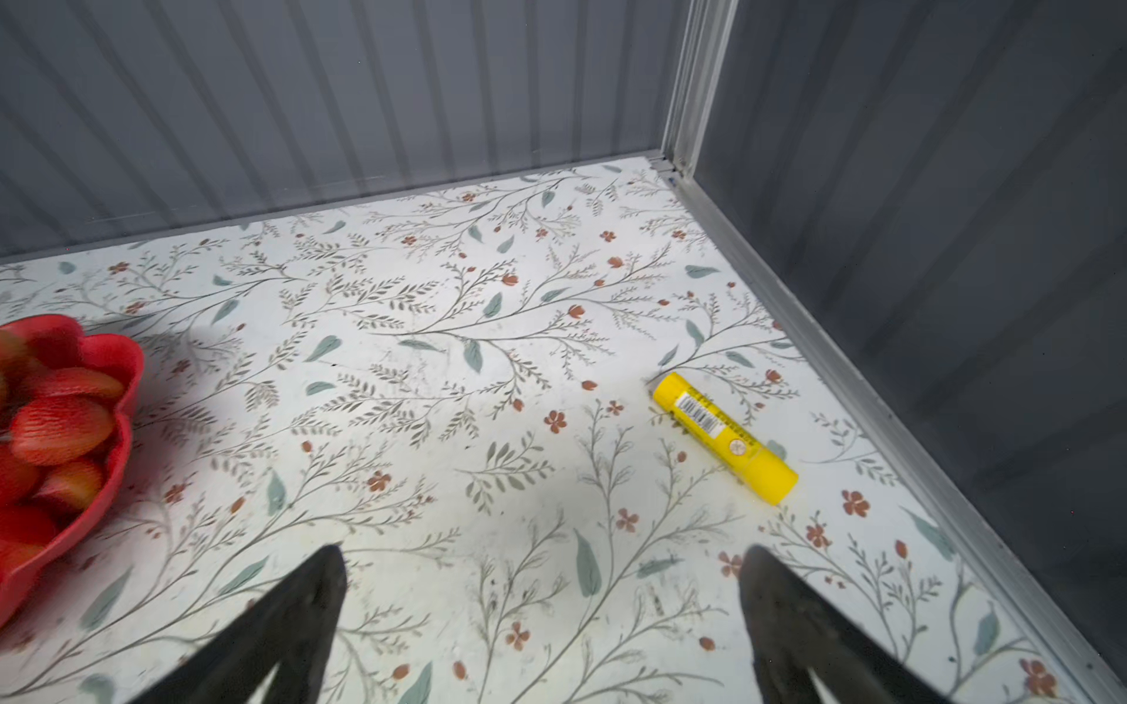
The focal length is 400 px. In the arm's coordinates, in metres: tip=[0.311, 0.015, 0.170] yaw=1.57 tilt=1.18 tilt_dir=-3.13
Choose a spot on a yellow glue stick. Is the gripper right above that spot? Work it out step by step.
Yellow glue stick: at (757, 465)
Going straight down, the gripper lands at: (551, 646)
Offset right in the picture: about 0.130 m
Offset up in the picture: about 0.081 m
Picture right, in the arm's axes = (cos(yaw), sin(yaw)) = (cos(1.57), sin(1.57)) = (0.001, 1.000)
Picture up, in the arm's axes = (-sin(yaw), cos(yaw)) = (-1.000, 0.001)
Move = offset right * picture right + offset up * picture up = 0.130 * (0.001, 1.000) + 0.081 * (-1.000, 0.001) = (-0.081, 0.130) m
New position = tip + move = (0.311, 0.015) + (-0.081, 0.130) = (0.230, 0.145) m
Distance to move = sqrt((-0.081)^2 + 0.130^2) = 0.153 m
Lined up (within 0.02 m)? 0.153 >= 0.02, so no
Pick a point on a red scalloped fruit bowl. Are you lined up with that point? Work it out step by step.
Red scalloped fruit bowl: at (80, 350)
Going straight down, the gripper lands at: (551, 646)
Offset right in the picture: about -0.335 m
Offset up in the picture: about 0.162 m
Picture right, in the arm's axes = (cos(yaw), sin(yaw)) = (cos(1.57), sin(1.57)) = (0.001, 1.000)
Picture up, in the arm's axes = (-sin(yaw), cos(yaw)) = (-1.000, 0.001)
Move = offset right * picture right + offset up * picture up = -0.335 * (0.001, 1.000) + 0.162 * (-1.000, 0.001) = (-0.162, -0.335) m
New position = tip + move = (0.311, 0.015) + (-0.162, -0.335) = (0.149, -0.320) m
Distance to move = sqrt((-0.162)^2 + (-0.335)^2) = 0.372 m
Lined up (within 0.02 m)? 0.372 >= 0.02, so no
